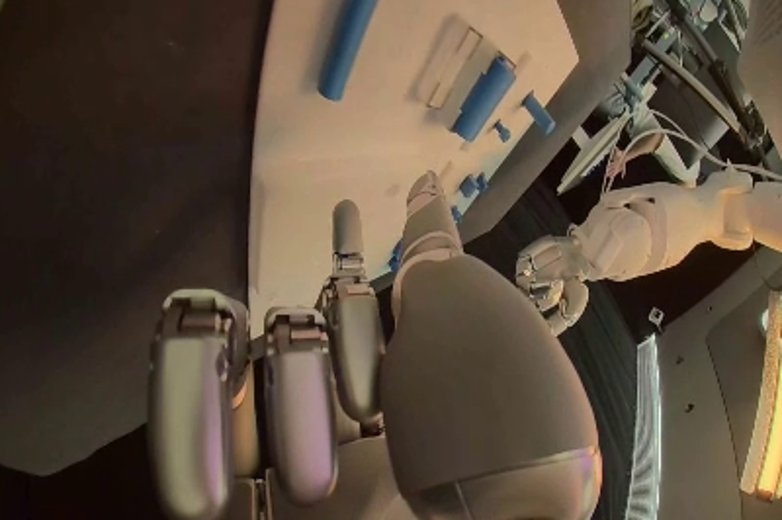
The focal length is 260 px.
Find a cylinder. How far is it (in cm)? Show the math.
Location: (483, 96)
Edges: (459, 134), (508, 61)
Apparent size = sqrt((508 - 459)^2 + (134 - 61)^2) = 88 px
Actual size: about 6.1 cm
Depth = focal length * actual size / apparent size = 260 * 6.1 / 88 = 18.0 cm
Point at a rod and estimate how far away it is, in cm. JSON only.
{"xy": [348, 36], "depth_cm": 9.9}
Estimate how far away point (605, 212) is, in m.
0.31
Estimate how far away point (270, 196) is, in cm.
16.4
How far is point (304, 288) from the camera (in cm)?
29.6
